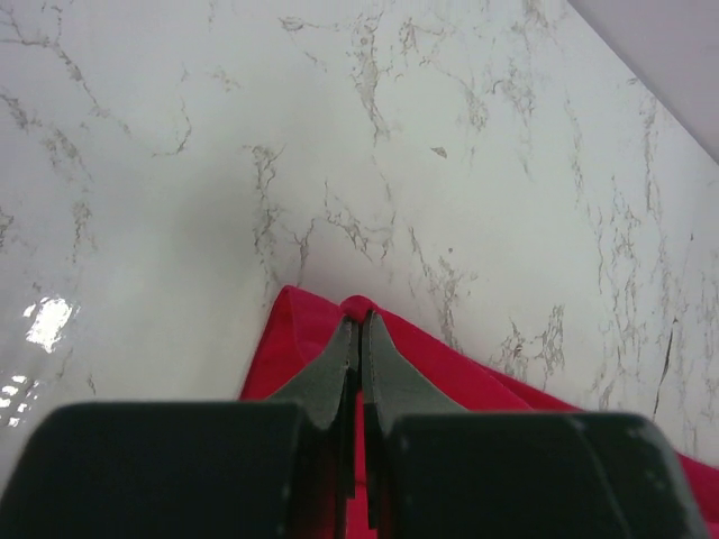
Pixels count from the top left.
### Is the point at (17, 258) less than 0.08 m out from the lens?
No.

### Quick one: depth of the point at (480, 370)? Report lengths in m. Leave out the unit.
0.281

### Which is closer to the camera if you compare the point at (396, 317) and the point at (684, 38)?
point at (396, 317)

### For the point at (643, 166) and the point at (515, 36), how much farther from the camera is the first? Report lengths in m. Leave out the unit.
0.072

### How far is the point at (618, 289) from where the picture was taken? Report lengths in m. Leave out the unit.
0.360

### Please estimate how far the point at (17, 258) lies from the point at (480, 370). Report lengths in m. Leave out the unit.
0.247

